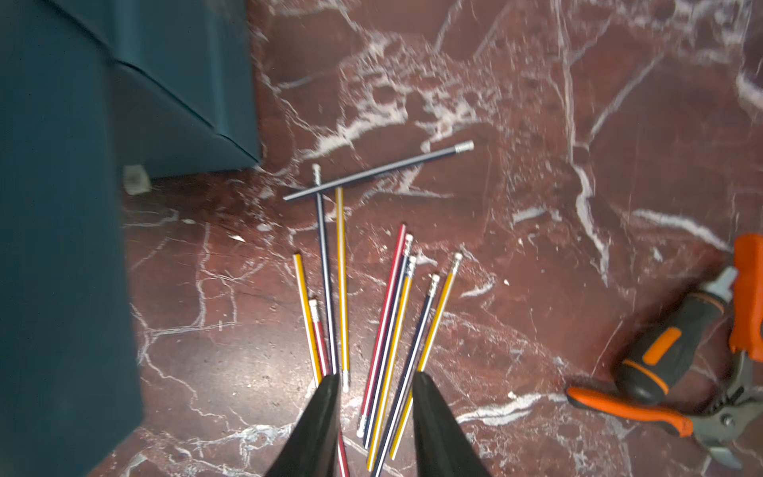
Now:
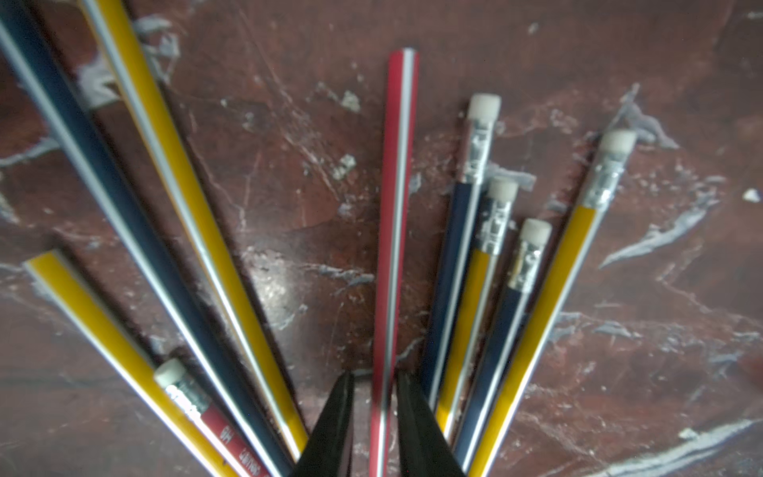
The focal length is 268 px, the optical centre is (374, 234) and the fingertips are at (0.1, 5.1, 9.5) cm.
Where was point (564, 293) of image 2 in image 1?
[444, 304]
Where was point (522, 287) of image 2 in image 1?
[430, 294]
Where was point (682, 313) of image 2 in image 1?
[493, 324]
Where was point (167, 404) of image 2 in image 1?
[308, 314]
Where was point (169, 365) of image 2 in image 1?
[314, 300]
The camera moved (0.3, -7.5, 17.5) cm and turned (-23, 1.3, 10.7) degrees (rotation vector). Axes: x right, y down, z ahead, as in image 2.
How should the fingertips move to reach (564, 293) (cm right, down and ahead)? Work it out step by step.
Match in image 1: (444, 304)
Lens distortion: small
With the camera's turn undone = (444, 304) rotated by (23, -1.3, -10.7) degrees = (438, 182)
Parallax in x = 438 - 564 = -126 px
Pixels from centre = 438 - 374 = 64 px
Depth = (focal length * move right - pixels from centre * move ahead) / parallax = (268 * 0.3 - 64 * 17.5) / (-126) = (80.4 - 1120) / (-126) = -1039.6 / (-126) = 8.3 cm
Right of the camera = (x - centre x) * depth / focal length = (564 - 374) * 8.3 / 268 = 5.9 cm
Down from the camera = (y - centre y) * depth / focal length = (293 - 234) * 8.3 / 268 = 1.8 cm
From the fingertips = (right, down, depth) - fingertips = (5.9, 1.8, 8.3) - (0.1, 5.1, 9.5) = (5.8, -3.3, -1.2) cm
Would closing now pinch that exact spot? no
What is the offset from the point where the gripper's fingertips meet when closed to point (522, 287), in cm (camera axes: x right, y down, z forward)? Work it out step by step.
Match in image 1: (430, 294)
Lens distortion: small, but non-square pixels can throw off triangulation
Depth: about 8.0 cm
Right of the camera = (x - centre x) * depth / focal length = (522 - 374) * 8.0 / 268 = 4.4 cm
Down from the camera = (y - centre y) * depth / focal length = (287 - 234) * 8.0 / 268 = 1.6 cm
From the fingertips = (right, down, depth) - fingertips = (4.4, 1.6, 8.0) - (0.1, 5.1, 9.5) = (4.3, -3.5, -1.5) cm
Would closing now pinch that exact spot? no
